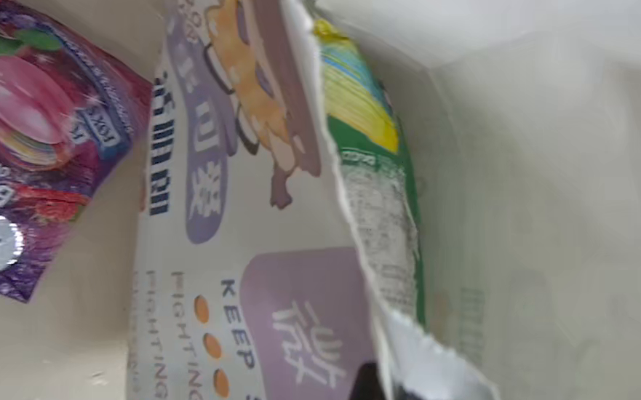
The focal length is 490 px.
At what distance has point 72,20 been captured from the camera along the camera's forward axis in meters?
0.340

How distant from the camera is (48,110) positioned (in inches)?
11.91

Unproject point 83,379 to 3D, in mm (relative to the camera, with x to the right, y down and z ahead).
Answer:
(-144, 100, 353)

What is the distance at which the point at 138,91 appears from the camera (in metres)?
0.338

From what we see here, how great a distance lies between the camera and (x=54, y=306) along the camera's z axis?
343 millimetres

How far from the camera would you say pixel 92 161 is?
323 mm

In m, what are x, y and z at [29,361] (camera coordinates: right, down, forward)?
(-0.169, 0.085, 0.338)

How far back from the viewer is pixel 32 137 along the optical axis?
30.0 cm

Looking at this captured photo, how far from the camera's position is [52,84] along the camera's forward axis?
0.990 ft

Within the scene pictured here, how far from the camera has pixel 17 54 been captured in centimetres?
29.2

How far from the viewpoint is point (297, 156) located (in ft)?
0.310

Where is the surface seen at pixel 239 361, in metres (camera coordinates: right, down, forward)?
(-0.018, 0.035, 0.129)
